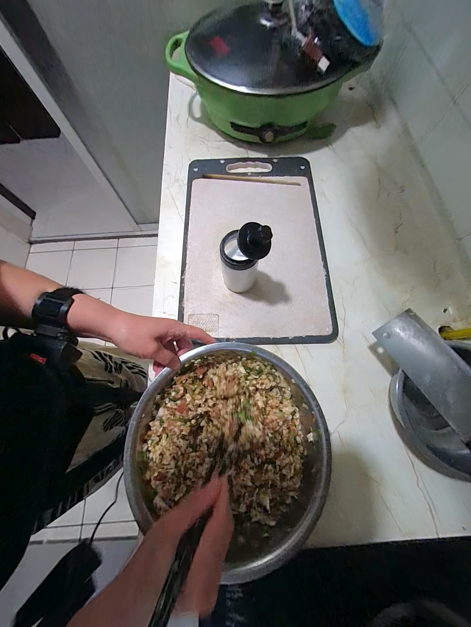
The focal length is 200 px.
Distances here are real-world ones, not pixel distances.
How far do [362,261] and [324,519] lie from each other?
1.477ft

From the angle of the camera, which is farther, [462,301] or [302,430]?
[462,301]

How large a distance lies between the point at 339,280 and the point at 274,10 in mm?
543

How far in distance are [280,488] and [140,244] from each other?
1521 millimetres

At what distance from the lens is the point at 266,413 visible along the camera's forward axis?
309 millimetres

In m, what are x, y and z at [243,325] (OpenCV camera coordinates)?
(0.015, 0.022, 0.383)

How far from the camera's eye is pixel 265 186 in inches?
18.88

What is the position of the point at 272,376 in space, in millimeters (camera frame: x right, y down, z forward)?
(58, 98, 316)

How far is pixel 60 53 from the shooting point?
2.134 feet

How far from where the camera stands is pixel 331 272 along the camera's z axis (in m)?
0.412

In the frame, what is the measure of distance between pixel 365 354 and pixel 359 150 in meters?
0.505

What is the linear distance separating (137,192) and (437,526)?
152.6 cm

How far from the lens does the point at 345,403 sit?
0.350 meters

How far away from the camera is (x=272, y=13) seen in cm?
39.7

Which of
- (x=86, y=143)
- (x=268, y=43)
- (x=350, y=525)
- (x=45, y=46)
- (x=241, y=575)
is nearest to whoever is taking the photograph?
(x=241, y=575)

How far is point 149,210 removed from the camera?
4.001 ft

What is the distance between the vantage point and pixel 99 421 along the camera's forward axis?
393 mm

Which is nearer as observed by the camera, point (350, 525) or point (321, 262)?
point (350, 525)

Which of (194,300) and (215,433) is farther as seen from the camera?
(194,300)

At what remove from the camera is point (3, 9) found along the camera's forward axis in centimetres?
55.7

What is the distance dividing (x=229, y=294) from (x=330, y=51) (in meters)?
0.521

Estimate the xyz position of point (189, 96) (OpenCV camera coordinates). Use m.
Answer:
(-0.136, -0.648, 0.603)

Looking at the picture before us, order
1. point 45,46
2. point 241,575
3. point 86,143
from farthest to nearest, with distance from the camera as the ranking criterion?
point 86,143, point 45,46, point 241,575
